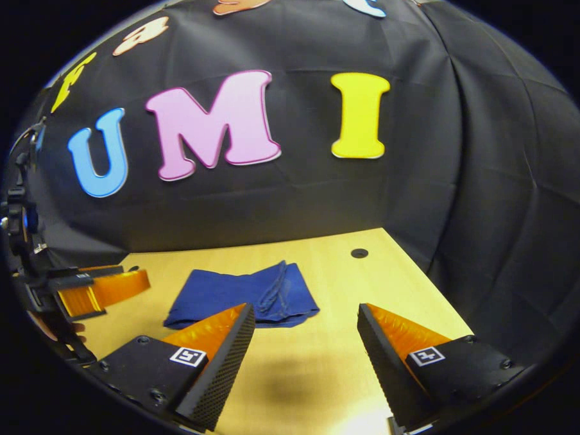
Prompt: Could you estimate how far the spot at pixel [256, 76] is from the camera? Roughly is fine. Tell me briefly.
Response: Somewhere near 428 mm.

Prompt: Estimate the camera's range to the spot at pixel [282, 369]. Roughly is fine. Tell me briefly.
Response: Estimated at 271 mm.

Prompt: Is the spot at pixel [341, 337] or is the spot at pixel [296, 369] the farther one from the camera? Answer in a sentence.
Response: The spot at pixel [341, 337] is farther.

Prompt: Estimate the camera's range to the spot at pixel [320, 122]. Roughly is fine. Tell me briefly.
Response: About 511 mm from the camera.

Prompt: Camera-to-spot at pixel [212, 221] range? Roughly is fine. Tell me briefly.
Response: About 659 mm.

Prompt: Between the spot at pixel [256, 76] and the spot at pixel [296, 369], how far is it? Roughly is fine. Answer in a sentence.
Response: That's roughly 764 mm.

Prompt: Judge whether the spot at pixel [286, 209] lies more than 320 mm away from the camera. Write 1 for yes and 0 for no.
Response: 1

